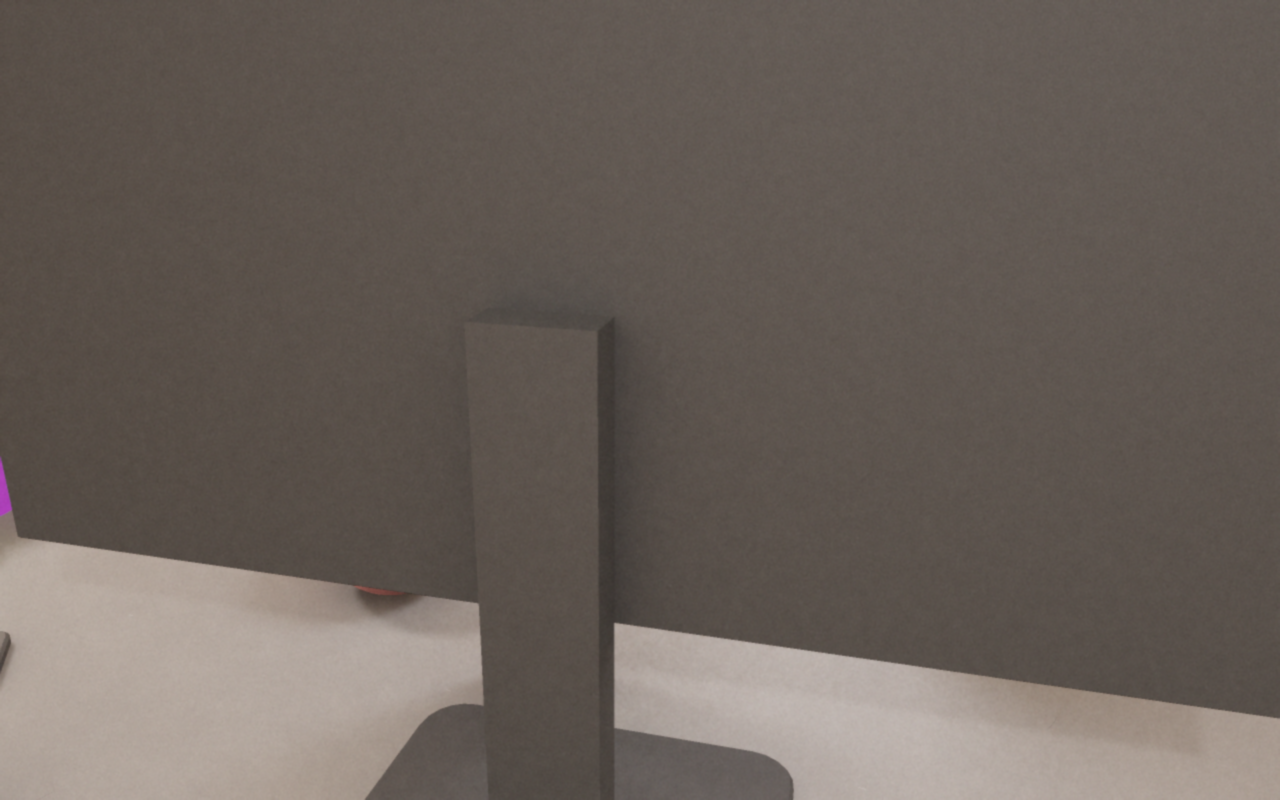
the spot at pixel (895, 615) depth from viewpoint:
40.7 centimetres
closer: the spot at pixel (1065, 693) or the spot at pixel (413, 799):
The spot at pixel (413, 799)
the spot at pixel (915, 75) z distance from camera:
34.1 centimetres
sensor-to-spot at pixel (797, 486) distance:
40.0 centimetres
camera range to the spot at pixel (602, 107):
37.2 centimetres
